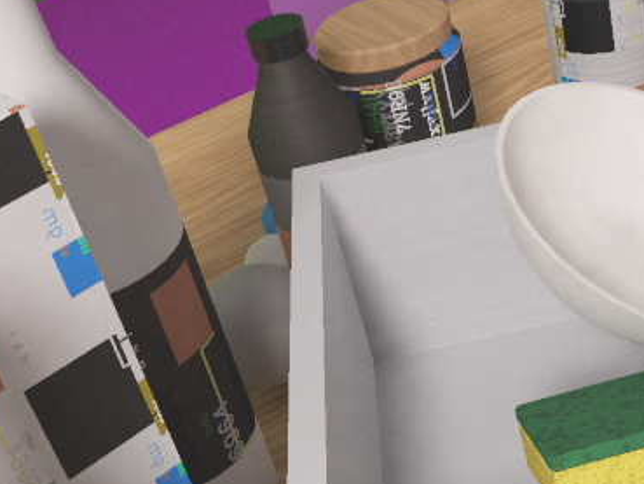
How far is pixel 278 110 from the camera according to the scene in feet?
2.015

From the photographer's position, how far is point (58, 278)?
368 millimetres

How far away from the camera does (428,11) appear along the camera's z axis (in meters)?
0.716

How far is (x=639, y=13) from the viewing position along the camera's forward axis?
2.181 feet

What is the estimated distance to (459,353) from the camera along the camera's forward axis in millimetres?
638

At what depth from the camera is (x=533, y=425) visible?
1.470ft

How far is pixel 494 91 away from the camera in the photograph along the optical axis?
88.9 centimetres

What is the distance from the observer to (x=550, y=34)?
69.6 cm
